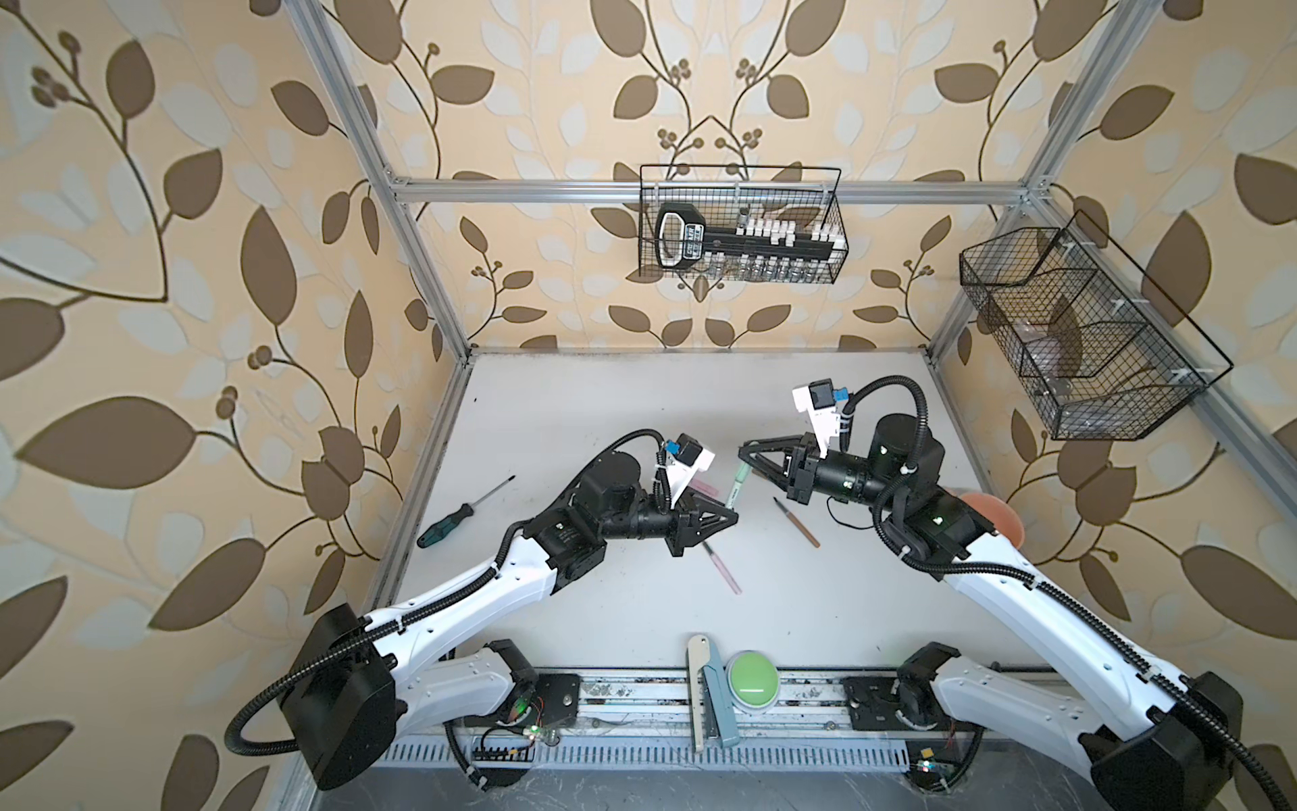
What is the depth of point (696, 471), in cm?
63.7
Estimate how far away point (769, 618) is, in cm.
83.8
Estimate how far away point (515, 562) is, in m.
0.533
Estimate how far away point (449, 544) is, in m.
0.925
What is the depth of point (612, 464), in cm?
58.2
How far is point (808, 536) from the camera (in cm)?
91.9
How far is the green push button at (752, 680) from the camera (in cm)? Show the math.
Real span ~ 7.7 cm
Opposite edges: (727, 680), (778, 680)
Span in the image = 778 - 727 = 51 px
Focal length ~ 500 px
Depth = focal length * real span / span in the image = 500 * 7.7 / 51 = 75.5 cm
